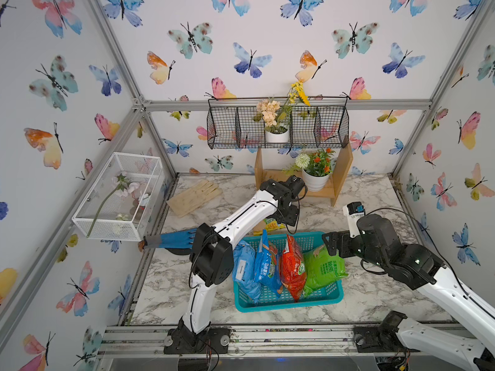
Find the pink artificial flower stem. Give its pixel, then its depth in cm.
(124, 186), 76.1 cm
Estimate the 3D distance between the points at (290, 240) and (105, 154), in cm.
65.9
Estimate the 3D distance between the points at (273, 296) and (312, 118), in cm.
72.1
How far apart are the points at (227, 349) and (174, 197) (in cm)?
71.1
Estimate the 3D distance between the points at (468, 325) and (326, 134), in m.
0.804
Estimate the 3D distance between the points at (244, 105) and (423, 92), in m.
0.719
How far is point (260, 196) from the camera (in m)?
0.614
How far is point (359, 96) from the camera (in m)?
0.957
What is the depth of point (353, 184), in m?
1.200
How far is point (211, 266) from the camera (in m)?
0.520
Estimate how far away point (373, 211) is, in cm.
61.8
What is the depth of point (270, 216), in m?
0.804
